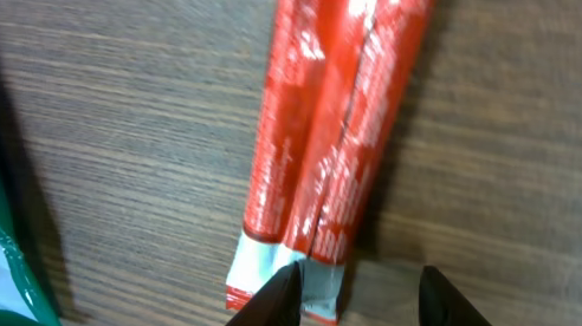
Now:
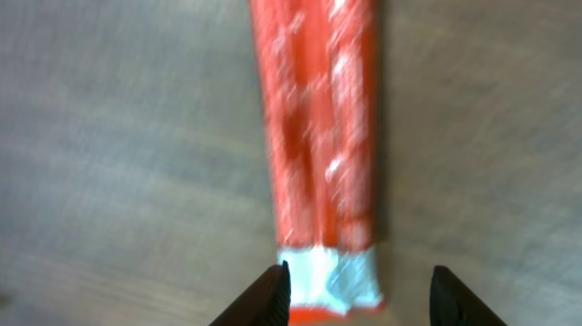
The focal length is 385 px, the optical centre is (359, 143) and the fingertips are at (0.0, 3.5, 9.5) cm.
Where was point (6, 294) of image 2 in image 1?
[85, 315]
